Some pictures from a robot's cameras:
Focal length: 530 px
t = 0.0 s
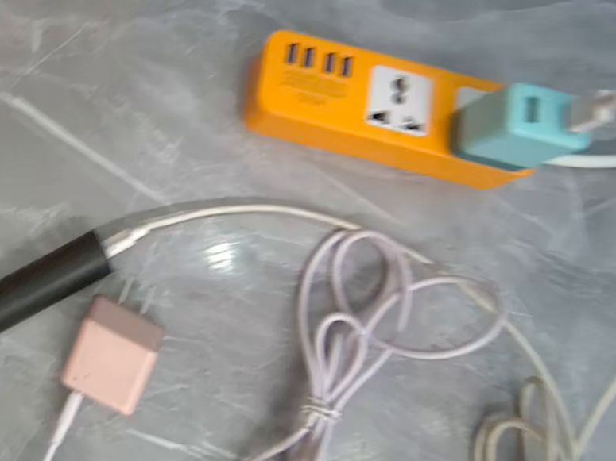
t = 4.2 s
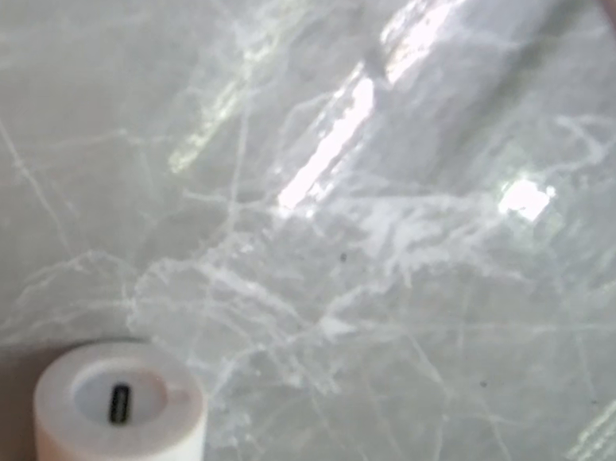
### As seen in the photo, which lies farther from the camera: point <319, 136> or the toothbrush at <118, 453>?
point <319, 136>

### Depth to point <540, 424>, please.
12.8 centimeters

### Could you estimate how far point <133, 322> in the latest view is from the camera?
8.5 centimeters

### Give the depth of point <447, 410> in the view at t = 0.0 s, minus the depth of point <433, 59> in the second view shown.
25.7 centimeters

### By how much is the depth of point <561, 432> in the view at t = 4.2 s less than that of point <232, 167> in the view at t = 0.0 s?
18.8 centimeters

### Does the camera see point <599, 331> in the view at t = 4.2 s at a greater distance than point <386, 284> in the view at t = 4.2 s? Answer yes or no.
yes

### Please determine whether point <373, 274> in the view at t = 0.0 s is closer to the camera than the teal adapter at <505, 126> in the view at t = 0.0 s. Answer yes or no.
no

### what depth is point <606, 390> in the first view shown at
38.4 centimeters

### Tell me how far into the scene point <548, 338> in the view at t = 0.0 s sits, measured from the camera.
37.7 centimeters

